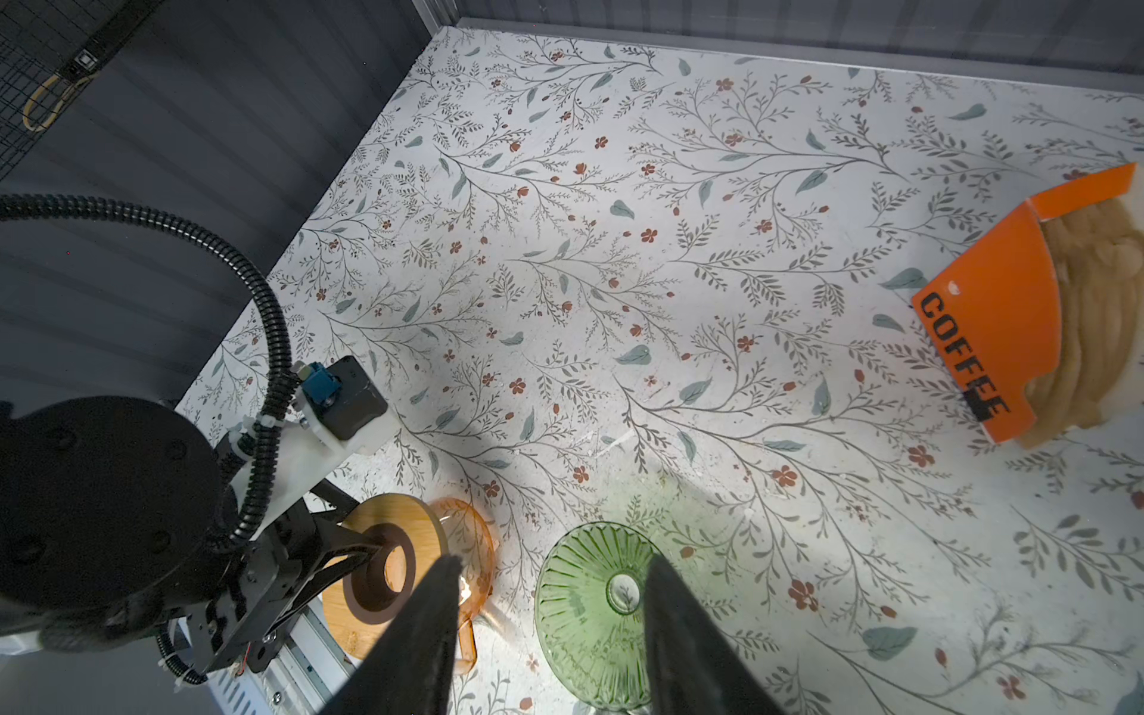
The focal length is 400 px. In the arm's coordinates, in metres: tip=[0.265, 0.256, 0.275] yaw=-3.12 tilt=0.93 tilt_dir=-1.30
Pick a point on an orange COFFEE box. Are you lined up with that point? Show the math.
Orange COFFEE box: pixel (991, 310)
Going straight down, the gripper lands at: (649, 550)
Offset right in the picture ≈ 0.232 m
Offset up in the picture ≈ 0.129 m
Picture right, in the arm's axes = (cos(yaw), sin(yaw)) = (cos(-3.12), sin(-3.12)) = (-1.000, -0.022)
Picture up, in the arm's axes = (-sin(yaw), cos(yaw)) = (0.022, -1.000)
Move = offset right * picture right + offset up * picture up = 0.232 * (-1.000, -0.022) + 0.129 * (0.022, -1.000) = (-0.229, -0.134) m
Target = tip + move = (0.265, 0.256) + (-0.229, -0.134) = (0.036, 0.122) m
Distance to move = sqrt((-0.229)^2 + (-0.134)^2) = 0.265 m
Lined up (within 0.02 m)? 0.265 >= 0.02, so no
